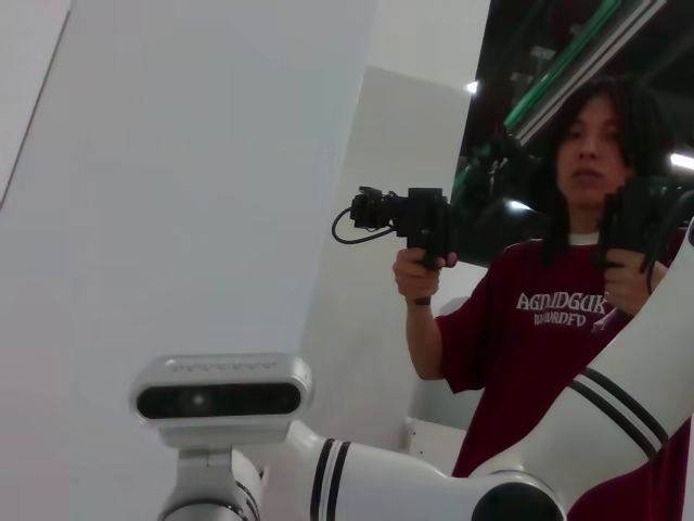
person visible	True.
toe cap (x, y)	Toe cap not found.
